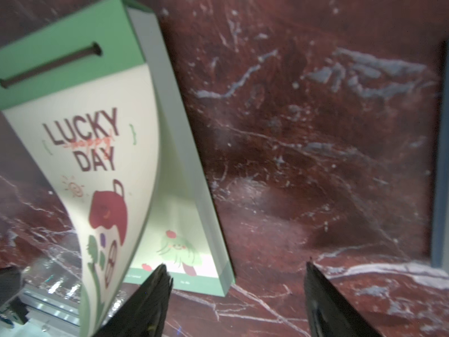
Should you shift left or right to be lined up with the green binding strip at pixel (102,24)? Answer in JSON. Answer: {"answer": "left"}
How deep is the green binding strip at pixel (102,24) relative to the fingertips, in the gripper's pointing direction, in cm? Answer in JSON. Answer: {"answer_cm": 1.8}
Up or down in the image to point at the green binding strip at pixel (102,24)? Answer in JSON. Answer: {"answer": "up"}
